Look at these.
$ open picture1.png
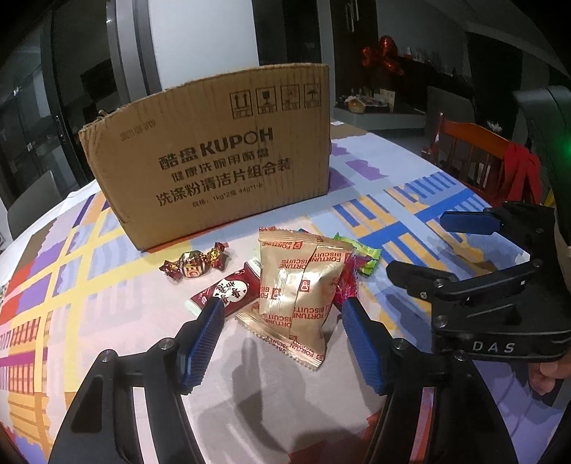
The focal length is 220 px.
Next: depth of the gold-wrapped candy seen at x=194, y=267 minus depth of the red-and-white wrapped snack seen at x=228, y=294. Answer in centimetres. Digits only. 3.0
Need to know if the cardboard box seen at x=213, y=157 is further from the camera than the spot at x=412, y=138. no
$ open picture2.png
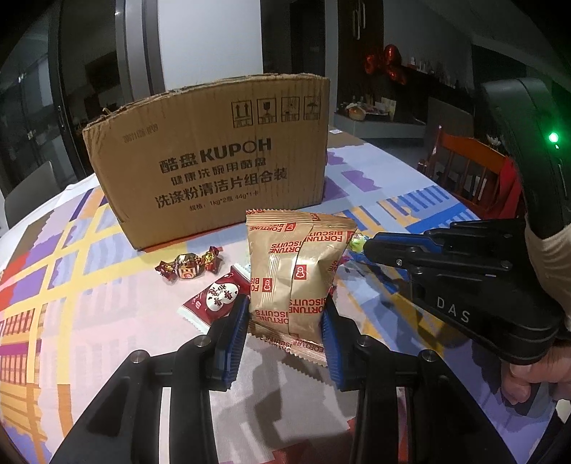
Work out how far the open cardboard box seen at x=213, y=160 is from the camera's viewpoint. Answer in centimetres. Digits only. 18.3
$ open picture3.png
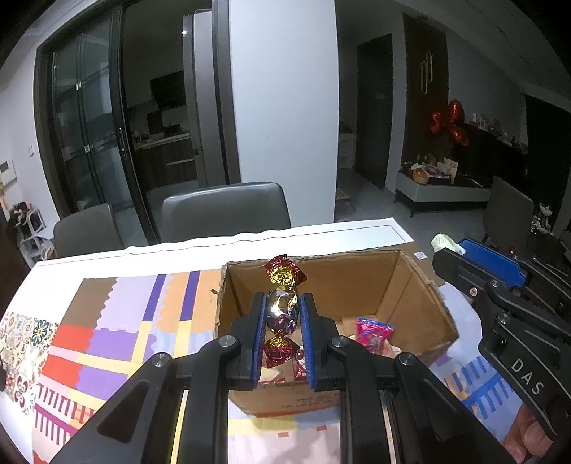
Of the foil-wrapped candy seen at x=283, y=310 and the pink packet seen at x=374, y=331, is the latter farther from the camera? yes
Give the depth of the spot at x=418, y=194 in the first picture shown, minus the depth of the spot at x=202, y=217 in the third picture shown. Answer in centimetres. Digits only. -33.6
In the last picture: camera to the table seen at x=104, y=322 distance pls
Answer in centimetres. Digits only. 32.1
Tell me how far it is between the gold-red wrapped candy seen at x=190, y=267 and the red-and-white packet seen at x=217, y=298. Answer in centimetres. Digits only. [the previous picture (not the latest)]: 4.8
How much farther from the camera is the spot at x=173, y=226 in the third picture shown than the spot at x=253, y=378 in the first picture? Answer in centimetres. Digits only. 45.8
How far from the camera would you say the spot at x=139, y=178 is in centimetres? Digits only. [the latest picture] 125.8
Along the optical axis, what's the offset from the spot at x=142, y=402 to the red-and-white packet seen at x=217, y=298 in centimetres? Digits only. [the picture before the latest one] 11.1
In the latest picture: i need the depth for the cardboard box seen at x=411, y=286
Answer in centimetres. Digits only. 24.2
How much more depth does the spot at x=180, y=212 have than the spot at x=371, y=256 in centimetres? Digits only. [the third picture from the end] 3.5
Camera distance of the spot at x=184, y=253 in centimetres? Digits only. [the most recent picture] 52.3
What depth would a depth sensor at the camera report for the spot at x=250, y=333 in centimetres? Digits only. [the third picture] 8.2
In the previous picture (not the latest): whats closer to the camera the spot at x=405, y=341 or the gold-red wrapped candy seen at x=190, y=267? spot at x=405, y=341
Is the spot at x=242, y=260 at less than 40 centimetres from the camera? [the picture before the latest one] yes
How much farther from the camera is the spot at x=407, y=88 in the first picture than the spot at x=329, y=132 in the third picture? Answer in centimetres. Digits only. 90.7
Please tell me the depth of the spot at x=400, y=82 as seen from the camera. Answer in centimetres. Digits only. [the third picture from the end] 203.3
